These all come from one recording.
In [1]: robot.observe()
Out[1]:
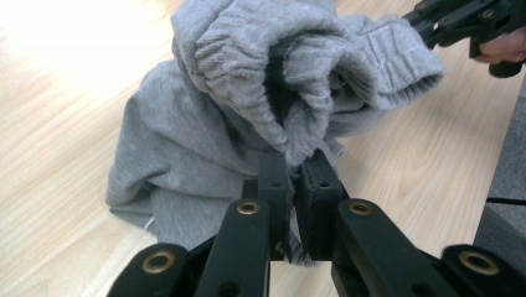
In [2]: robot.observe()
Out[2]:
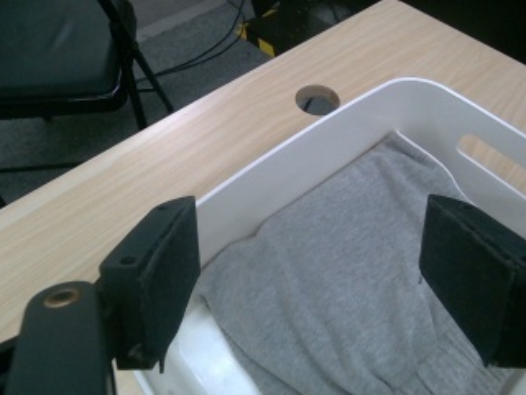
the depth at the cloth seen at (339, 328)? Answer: approximately 22.2cm
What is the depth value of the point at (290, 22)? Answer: approximately 146.0cm
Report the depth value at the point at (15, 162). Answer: approximately 117.8cm
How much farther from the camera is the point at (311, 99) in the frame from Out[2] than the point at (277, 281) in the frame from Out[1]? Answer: 20.6cm
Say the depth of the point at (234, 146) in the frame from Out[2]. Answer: approximately 35.5cm
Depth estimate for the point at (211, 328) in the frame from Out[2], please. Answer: approximately 26.0cm
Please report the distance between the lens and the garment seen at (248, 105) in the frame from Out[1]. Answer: approximately 9.1cm
